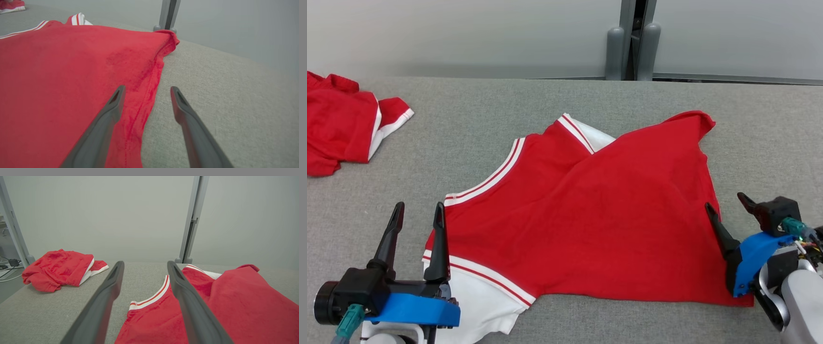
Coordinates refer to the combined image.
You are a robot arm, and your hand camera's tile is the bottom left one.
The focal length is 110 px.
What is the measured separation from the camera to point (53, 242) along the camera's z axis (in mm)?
673

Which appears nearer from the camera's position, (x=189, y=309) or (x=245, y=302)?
(x=189, y=309)

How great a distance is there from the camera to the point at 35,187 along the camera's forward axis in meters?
0.534

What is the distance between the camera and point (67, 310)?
225 mm

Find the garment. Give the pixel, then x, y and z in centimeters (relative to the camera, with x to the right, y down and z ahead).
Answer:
(233, 306), at (16.2, 8.0, 21.6)

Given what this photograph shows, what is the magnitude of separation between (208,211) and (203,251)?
24.6cm

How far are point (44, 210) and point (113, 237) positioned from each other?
396 millimetres

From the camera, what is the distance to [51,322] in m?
0.202

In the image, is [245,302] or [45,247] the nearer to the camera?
[245,302]

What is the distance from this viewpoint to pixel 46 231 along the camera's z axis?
641 millimetres

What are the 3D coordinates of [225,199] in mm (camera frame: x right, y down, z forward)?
(425, -374, 622)

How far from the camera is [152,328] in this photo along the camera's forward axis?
0.613ft

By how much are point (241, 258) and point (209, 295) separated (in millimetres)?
750

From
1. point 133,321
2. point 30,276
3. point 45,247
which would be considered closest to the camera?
point 133,321

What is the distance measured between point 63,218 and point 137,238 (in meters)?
0.427

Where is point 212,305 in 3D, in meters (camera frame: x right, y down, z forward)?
(0.120, 0.077, 0.215)

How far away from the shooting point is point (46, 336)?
7.07 inches

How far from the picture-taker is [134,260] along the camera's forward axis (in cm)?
75.9
